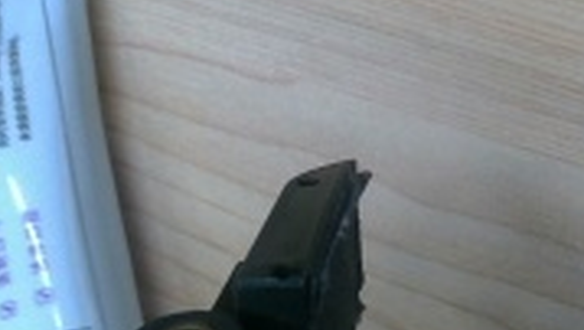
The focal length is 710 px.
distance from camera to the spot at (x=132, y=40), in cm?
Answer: About 18.8 centimetres.
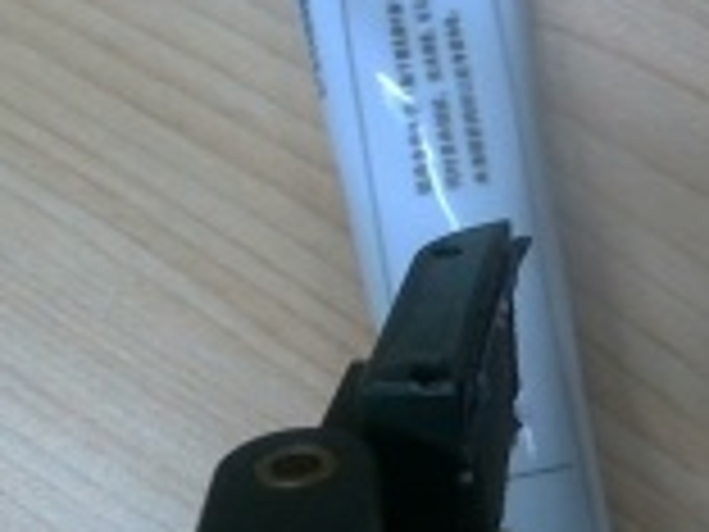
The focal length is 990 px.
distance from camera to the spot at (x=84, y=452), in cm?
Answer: About 17.4 centimetres.
